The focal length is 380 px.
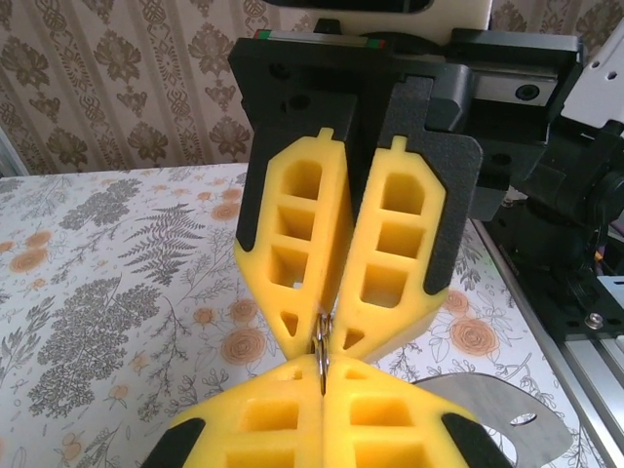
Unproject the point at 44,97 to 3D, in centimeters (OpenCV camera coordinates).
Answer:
(-42.9, -21.8, 59.5)

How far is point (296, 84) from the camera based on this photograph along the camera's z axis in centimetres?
11.4

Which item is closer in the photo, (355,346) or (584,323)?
(355,346)

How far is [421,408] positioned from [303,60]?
0.301 ft

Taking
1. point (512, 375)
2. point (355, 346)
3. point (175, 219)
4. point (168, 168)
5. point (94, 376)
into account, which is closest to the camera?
point (355, 346)

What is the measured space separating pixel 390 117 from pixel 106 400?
12.73 inches

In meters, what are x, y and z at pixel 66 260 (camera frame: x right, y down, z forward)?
(-0.293, 0.031, 0.443)

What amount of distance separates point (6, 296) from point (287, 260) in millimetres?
442

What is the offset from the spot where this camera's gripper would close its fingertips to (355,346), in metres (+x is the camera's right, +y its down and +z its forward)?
(0.008, -0.006, 0.002)

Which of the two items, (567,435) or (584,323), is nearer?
(567,435)

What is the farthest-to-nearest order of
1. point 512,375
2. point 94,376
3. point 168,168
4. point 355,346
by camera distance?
1. point 168,168
2. point 94,376
3. point 512,375
4. point 355,346

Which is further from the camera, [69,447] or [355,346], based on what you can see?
[69,447]

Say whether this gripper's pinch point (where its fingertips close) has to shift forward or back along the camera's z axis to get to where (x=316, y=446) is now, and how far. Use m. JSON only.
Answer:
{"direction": "back", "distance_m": 0.037}

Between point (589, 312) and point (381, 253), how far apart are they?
0.334 m

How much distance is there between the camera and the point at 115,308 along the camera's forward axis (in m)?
0.381

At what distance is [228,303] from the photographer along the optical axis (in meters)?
0.378

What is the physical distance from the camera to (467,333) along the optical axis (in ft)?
1.096

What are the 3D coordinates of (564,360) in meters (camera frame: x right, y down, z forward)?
(0.205, 0.104, 0.310)

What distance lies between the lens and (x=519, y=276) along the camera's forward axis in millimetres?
376

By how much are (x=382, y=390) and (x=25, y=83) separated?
735mm

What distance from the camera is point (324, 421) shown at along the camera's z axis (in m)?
0.063

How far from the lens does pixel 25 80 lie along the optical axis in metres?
0.579

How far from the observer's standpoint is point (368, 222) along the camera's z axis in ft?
0.316

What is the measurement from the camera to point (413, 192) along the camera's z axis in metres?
0.099

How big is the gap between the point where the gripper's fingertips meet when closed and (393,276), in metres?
0.030

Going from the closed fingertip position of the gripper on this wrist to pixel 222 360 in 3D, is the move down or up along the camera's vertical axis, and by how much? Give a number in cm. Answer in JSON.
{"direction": "down", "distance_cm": 7.4}
